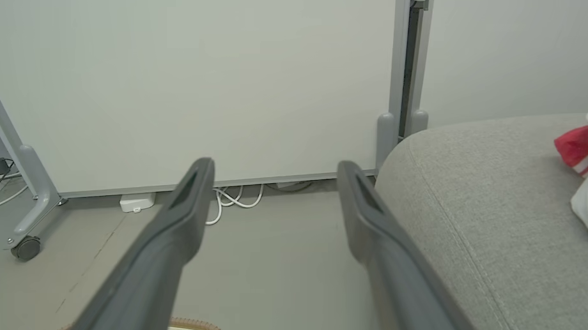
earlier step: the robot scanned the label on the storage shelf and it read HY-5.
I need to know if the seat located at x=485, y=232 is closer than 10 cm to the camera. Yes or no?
no
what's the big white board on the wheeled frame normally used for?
it's normally used for writing or drawing on with markers.
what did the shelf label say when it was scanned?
it said HY-5
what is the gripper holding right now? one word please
nothing
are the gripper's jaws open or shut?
the jaws are open with a clear gap between them.
